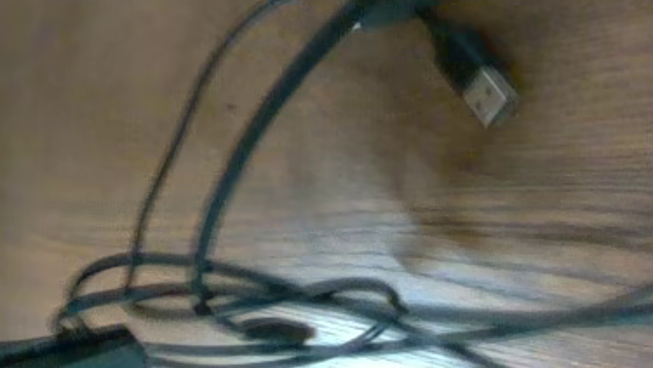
[request] how long the plug located at <465, 58> in real life
(A) 6 centimeters
(B) 4 centimeters
[reply] (B)
[request] What's the depth to the plug located at <465, 58>?
(A) 9 centimeters
(B) 38 centimeters
(C) 80 centimeters
(D) 18 centimeters
[reply] (D)
